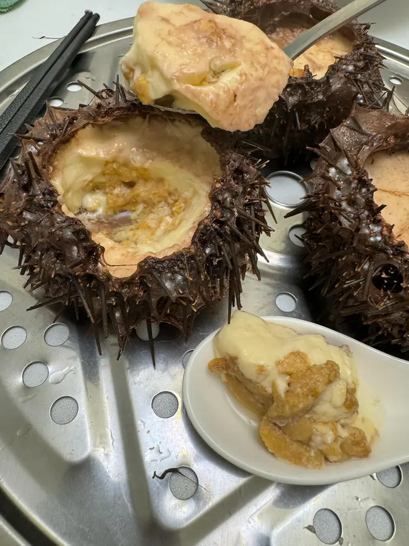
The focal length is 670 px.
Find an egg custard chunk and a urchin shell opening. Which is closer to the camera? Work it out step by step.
Egg custard chunk: at (294, 390), depth ≈ 17.9 cm
Urchin shell opening: at (137, 185), depth ≈ 21.6 cm
Compare the depths: 17.9 < 21.6
Answer: egg custard chunk
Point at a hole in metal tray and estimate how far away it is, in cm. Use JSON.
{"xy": [380, 523], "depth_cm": 19.3}
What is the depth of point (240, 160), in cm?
19.0
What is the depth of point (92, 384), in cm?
20.8
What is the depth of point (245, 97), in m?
0.18
